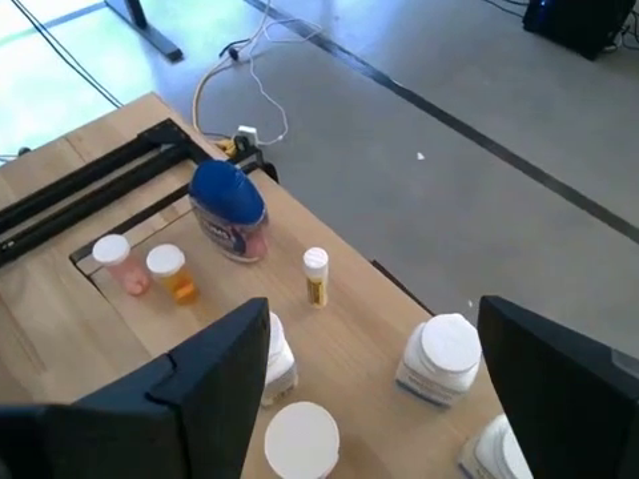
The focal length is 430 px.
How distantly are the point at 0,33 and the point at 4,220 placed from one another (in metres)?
2.48

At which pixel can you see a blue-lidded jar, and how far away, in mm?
(229, 201), 338 mm

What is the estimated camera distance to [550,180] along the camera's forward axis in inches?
69.24

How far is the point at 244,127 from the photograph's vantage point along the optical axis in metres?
1.97

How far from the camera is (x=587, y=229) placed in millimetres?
1618

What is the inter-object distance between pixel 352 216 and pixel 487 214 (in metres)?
0.54

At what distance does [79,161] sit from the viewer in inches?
26.79

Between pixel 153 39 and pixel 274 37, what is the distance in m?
0.65

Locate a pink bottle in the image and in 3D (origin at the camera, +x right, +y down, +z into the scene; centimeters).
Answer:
(119, 261), at (-15.6, 1.7, 34.3)

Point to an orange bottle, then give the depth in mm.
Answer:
[172, 272], 334 mm

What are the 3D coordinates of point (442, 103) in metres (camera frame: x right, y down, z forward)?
(0.593, -0.656, 2.037)

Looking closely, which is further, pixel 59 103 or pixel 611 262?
pixel 59 103

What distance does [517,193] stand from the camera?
67.69 inches

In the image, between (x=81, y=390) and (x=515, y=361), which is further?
(x=81, y=390)

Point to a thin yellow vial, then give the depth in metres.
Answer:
(314,277), 0.326 metres

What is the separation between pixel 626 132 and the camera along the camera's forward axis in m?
1.92

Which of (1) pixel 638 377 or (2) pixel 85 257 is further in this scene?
(2) pixel 85 257

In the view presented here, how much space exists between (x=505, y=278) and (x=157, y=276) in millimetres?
1411

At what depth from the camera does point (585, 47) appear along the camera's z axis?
2206 mm

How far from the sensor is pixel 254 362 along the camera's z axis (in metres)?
0.09

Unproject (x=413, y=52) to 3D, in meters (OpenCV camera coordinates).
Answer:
(0.506, -1.004, 2.280)
